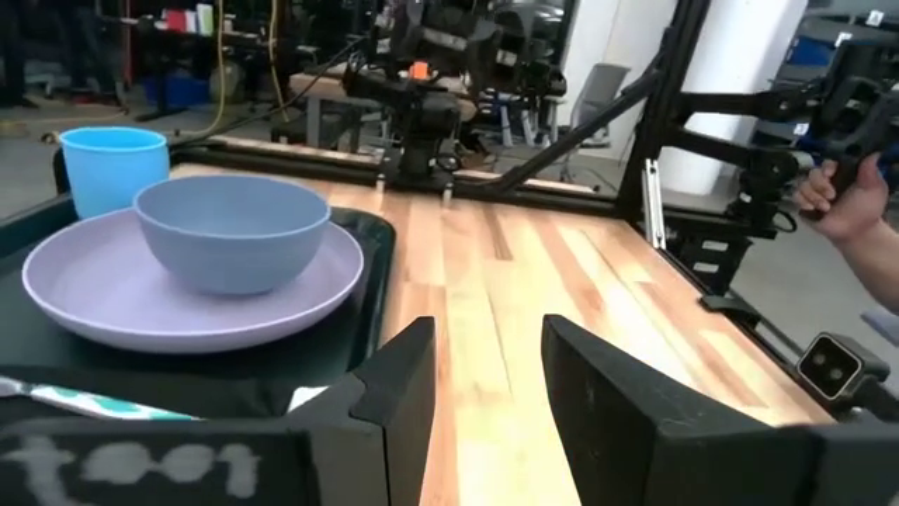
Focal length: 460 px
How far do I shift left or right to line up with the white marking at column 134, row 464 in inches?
Left: 1.4 inches.
